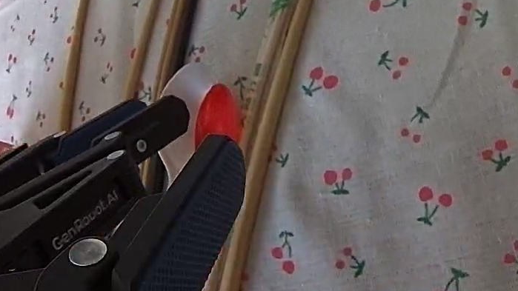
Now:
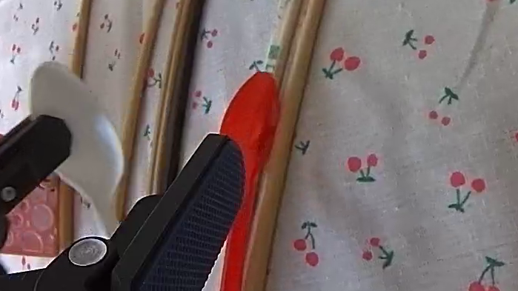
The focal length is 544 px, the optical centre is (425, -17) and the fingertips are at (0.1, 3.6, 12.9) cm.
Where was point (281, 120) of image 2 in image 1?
[262, 134]
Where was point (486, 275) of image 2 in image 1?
[451, 286]
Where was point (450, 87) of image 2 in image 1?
[421, 106]
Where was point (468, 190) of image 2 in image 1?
[436, 205]
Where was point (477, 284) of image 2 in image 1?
out of view
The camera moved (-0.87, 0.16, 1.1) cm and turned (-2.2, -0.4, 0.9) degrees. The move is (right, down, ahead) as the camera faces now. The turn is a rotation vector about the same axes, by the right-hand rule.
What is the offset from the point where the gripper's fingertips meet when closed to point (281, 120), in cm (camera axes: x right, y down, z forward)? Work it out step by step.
Same point in image 1: (262, 134)
Lens distortion: too large to triangulate
Depth by eye: about 22.0 cm
Right of the camera: about -6.1 cm
Down from the camera: about 5.8 cm
Offset = (right, down, depth) - fingertips = (-6.1, 5.8, 22.0) - (0.1, 3.6, 12.9) = (-6.2, 2.2, 9.1) cm
Between the fingers? no
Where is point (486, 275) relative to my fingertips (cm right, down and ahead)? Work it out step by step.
Same point in image 1: (451, 286)
Lens distortion: too large to triangulate
Depth by eye: about 17.1 cm
Right of the camera: about 2.1 cm
Down from the camera: about 10.3 cm
Offset = (right, down, depth) - fingertips = (2.1, 10.3, 17.1) - (0.1, 3.6, 12.9) = (2.0, 6.7, 4.2) cm
Between the fingers? no
